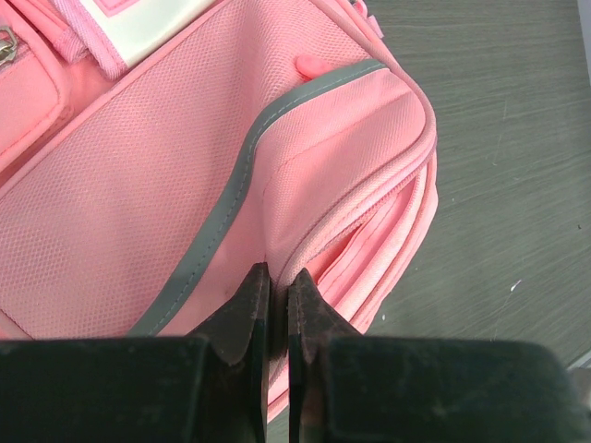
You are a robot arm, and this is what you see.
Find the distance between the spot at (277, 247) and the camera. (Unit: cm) Somewhere near 13.1 cm.
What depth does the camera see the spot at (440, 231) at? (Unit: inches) 19.0 in, roughly.
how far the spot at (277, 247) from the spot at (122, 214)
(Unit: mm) Best guess: 84 mm.
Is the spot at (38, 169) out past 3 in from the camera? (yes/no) yes
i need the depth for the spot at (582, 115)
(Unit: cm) That's 65.1 cm.
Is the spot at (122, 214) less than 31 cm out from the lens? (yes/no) yes
